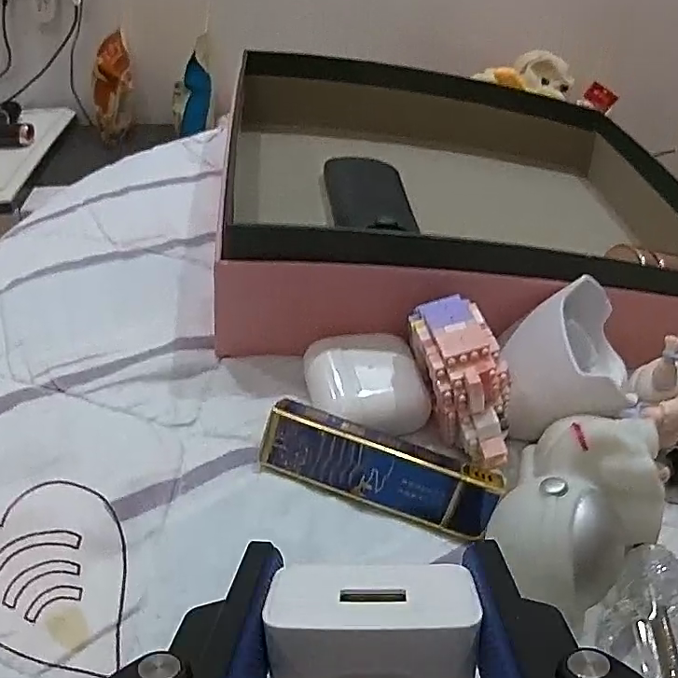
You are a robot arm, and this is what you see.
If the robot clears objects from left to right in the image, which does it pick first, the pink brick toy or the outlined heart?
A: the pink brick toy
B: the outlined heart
B
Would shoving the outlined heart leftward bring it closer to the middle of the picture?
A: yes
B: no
B
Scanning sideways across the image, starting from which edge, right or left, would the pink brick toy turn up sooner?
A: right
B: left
A
